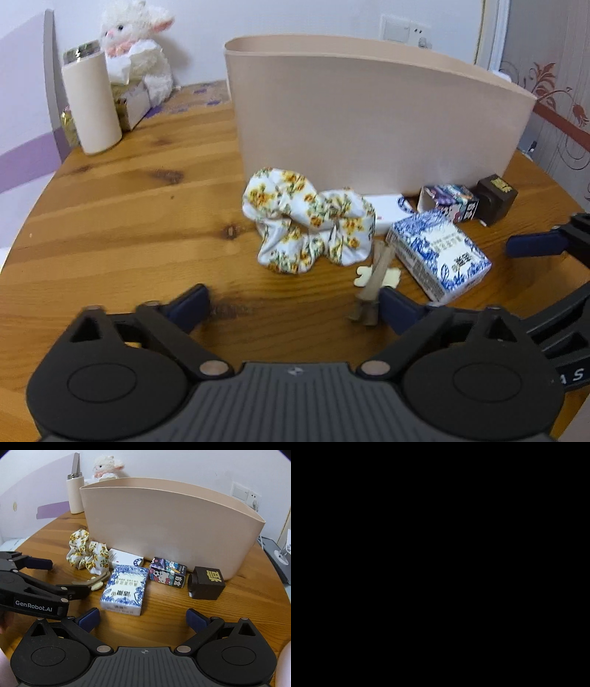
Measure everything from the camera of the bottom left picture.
real length of the cartoon box seen at x=167, y=571	0.049 m
the blue-and-white box seen at x=125, y=588 aperture needed	0.047 m
real distance the cartoon box seen at x=167, y=571 to the white card box seen at x=125, y=558	0.068 m
estimated width of the cartoon box seen at x=167, y=571	0.033 m
the blue-and-white box seen at x=125, y=588 z distance from camera	0.156 m
